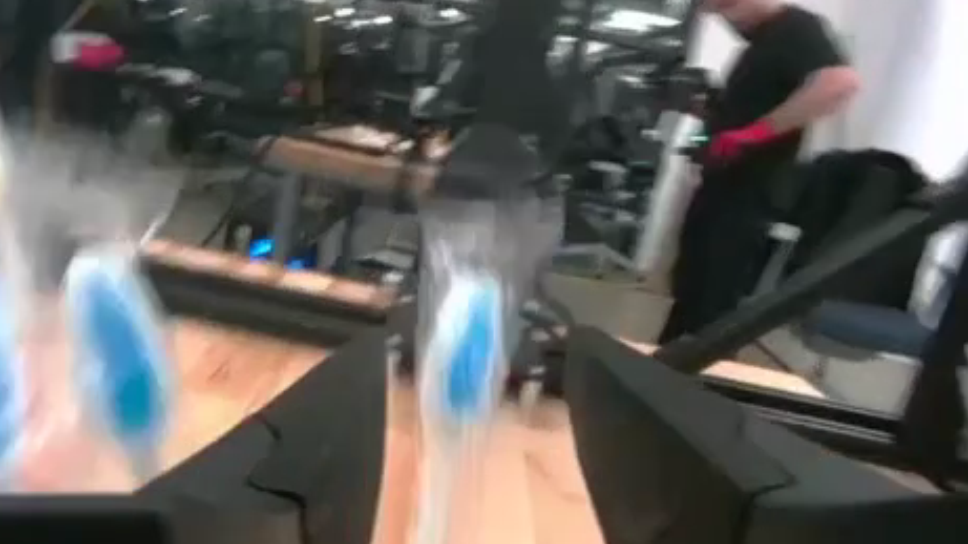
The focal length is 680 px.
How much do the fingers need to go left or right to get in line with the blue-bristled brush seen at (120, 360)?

2.1 inches to the left or so.

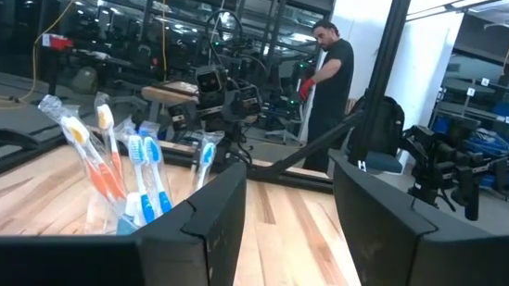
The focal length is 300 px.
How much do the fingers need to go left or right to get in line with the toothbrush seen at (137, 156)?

5.8 inches to the left or so.

